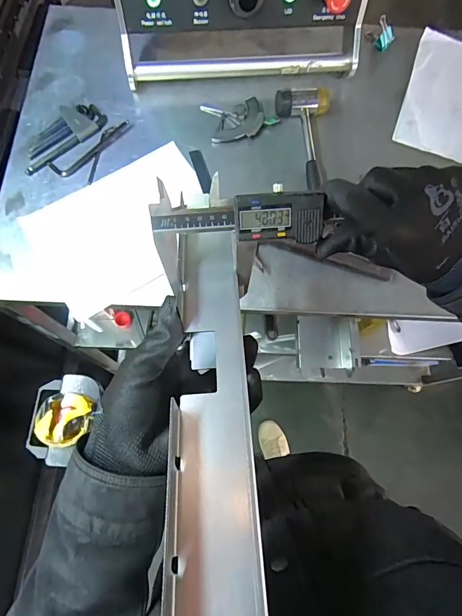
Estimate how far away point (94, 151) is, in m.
0.66
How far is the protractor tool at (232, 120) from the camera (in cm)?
68.1
